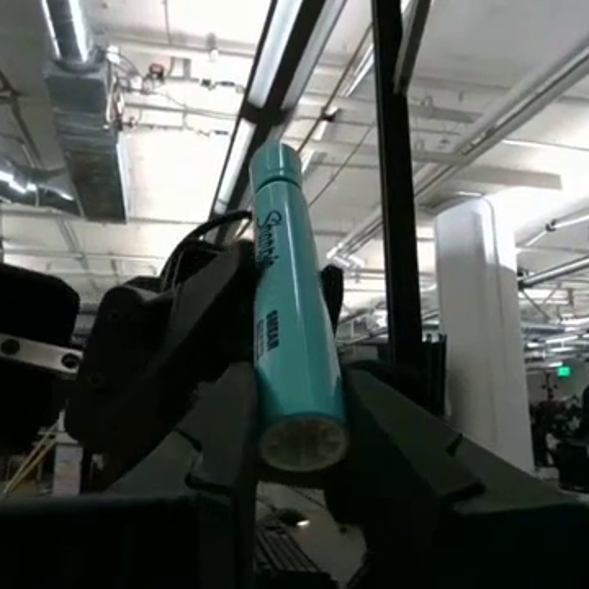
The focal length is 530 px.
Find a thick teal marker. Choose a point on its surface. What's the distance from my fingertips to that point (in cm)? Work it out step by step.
Where the fingertips would meet: pixel (309, 392), depth: about 11.0 cm
Thick teal marker: pixel (305, 440), depth: about 9.6 cm
Ahead = object depth - fingertip depth = 9.6 - 11.0 = -1.4 cm
Right of the fingertips: about -0.2 cm
Down from the fingertips: about 0.6 cm
Distance = sqrt(ahead^2 + right^2 + down^2) = sqrt((-1.4)^2 + (-0.2)^2 + 0.6^2) = 1.5 cm
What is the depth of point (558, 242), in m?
4.879
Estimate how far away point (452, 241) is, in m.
4.109
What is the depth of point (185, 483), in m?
0.062
